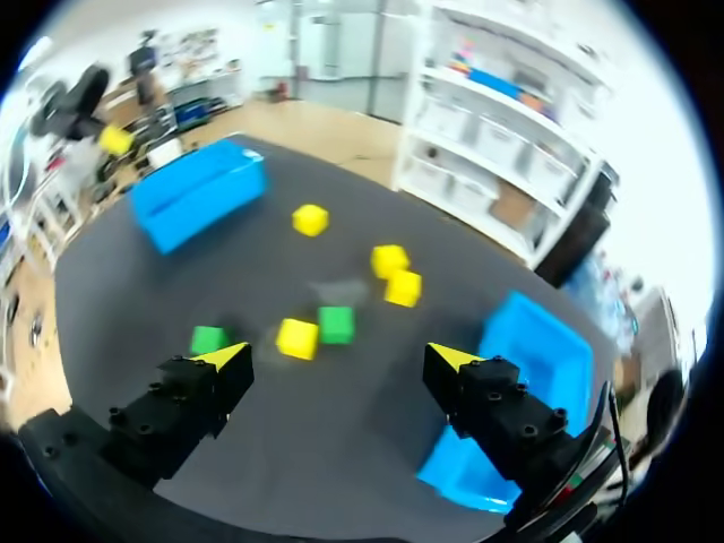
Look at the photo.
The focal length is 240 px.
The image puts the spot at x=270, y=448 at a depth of 170 millimetres.
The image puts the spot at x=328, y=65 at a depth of 2500 millimetres.
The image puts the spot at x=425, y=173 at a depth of 1389 millimetres.
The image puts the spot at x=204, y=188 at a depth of 297 millimetres.
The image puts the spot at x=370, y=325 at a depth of 269 millimetres.
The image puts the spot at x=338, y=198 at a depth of 414 millimetres.
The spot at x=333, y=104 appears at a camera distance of 2948 millimetres.
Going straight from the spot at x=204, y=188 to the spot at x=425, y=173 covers 1383 millimetres.
